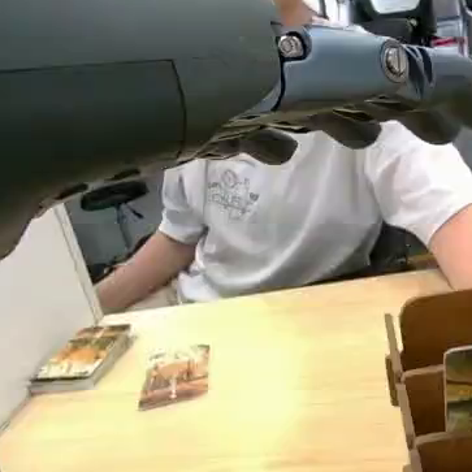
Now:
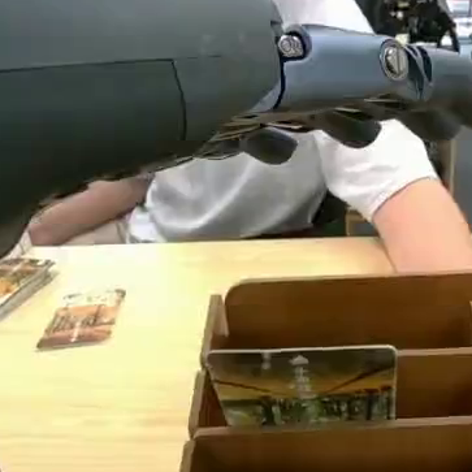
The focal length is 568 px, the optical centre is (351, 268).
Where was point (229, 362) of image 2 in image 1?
[466, 359]
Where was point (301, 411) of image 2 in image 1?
out of view
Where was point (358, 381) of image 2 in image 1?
out of view
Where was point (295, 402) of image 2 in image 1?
out of view
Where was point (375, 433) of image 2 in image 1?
out of view
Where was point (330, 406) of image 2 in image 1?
out of view
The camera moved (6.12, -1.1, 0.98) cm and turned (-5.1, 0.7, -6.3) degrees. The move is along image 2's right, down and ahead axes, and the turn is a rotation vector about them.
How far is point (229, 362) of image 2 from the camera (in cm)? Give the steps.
Match in image 1: (466, 359)
Lens distortion: small
Corrected for the turn = (466, 359) rotated by (5.1, -0.7, 6.3) degrees = (450, 319)
Parallax in x = 450 − 229 = 221 px
Pixels from centre = 450 − 351 = 99 px
Depth = (focal length × move right − pixels from centre × move ahead) ÷ parallax = (568 × 6.12 − 99 × 0.98) ÷ 221 = (3476.16 − 97.02) ÷ 221 = 3379.14 ÷ 221 = 15.3 cm
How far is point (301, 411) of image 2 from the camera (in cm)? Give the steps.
Match in image 1: out of view, so can't triangulate
Depth ≈ 16.9 cm
